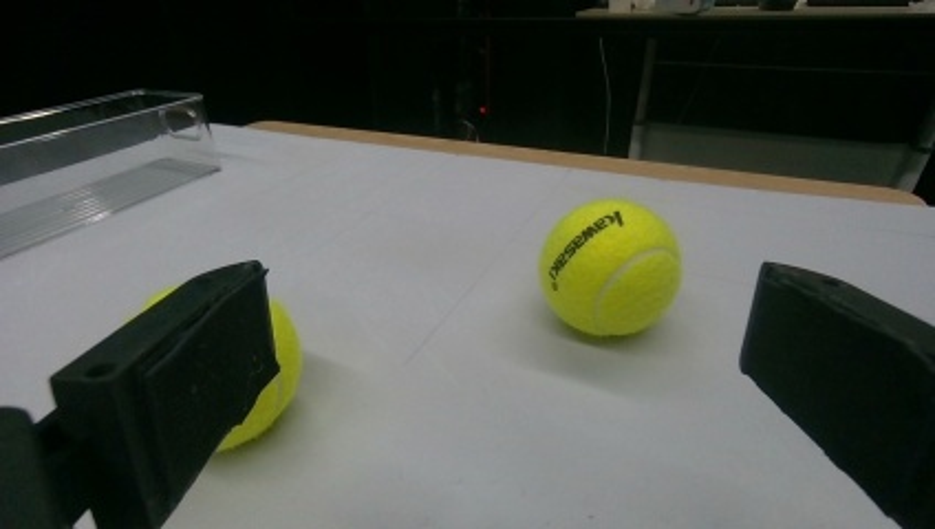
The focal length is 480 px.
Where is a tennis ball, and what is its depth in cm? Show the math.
Position in the image: (611, 258)
Edge pixels: (539, 266), (680, 266)
Apparent size = 680 - 539 = 141 px
Actual size ≈ 6.3 cm
Depth = focal length * actual size / apparent size = 480 * 6.3 / 141 = 21.4 cm
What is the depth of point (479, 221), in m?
0.36
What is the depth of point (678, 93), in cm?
144.1
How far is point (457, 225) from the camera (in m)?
0.35
